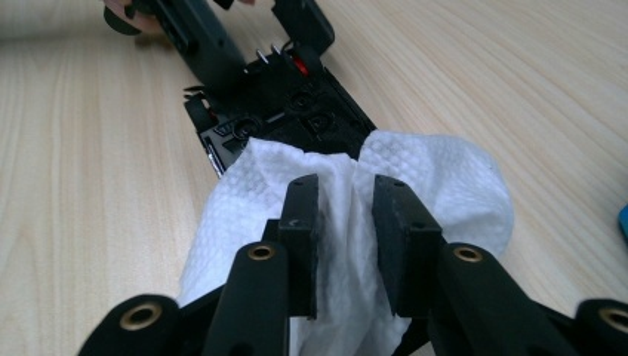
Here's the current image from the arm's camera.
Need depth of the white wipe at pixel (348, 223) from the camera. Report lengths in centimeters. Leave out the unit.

8.6

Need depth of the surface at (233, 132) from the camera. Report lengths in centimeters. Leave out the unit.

14.6

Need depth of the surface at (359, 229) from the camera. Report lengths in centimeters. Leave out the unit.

8.4

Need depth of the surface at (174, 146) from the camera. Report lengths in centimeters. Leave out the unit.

18.1

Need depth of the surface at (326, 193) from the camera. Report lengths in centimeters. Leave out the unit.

8.9

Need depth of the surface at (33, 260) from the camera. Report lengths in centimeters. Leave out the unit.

14.4

